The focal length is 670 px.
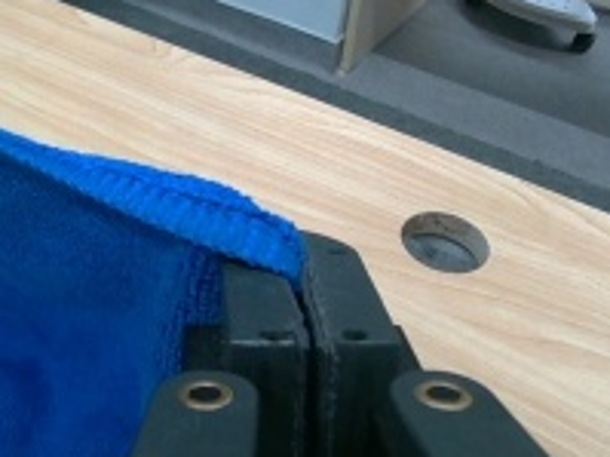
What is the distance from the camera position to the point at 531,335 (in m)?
0.349

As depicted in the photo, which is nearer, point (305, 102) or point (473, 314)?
point (473, 314)

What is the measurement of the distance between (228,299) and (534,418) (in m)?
0.264

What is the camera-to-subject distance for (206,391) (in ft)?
0.230

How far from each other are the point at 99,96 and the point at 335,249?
396mm

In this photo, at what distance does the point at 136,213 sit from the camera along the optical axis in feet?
0.351

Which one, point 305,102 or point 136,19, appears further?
point 136,19

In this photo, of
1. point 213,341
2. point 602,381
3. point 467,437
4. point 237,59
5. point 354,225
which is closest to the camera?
point 467,437

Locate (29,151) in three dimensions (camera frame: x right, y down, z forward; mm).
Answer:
(-53, -15, 123)

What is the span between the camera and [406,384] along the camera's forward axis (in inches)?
2.82

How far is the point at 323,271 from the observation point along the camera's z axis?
0.314ft

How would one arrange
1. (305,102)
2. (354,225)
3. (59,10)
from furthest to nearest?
(59,10)
(305,102)
(354,225)

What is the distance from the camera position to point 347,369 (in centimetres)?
7.6

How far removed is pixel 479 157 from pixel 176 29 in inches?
32.83

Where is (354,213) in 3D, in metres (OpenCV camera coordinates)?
(0.028, -0.009, 0.401)

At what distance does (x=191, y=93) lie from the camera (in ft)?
1.556

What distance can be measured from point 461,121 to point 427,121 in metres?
0.081

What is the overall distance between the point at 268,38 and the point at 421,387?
1.709 m

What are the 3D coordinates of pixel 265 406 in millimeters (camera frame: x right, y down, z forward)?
(-5, 21, 78)

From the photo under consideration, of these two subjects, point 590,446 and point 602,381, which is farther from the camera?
point 602,381

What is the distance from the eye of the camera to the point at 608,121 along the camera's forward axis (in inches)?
63.86

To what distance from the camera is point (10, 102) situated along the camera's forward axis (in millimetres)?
441

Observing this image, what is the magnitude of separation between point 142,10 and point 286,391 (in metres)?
1.855
